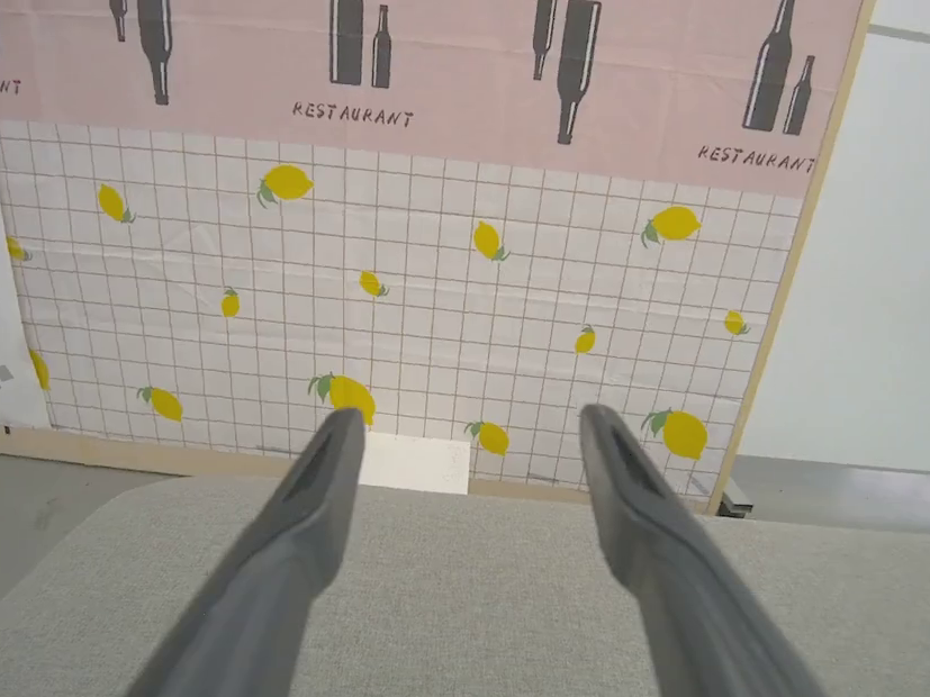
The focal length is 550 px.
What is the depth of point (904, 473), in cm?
120.8
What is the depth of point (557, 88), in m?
0.774
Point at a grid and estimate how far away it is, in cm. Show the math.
Pixel: (458, 352)
Endpoints: (18, 270), (756, 351)
Size in the image = √((756 - 18)² + (351 - 270)²) = 742 px
True size ≈ 125.3 cm
Depth = focal length × true size / size in the image = 550 × 125.3 / 742 = 92.9 cm
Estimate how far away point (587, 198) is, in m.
0.831
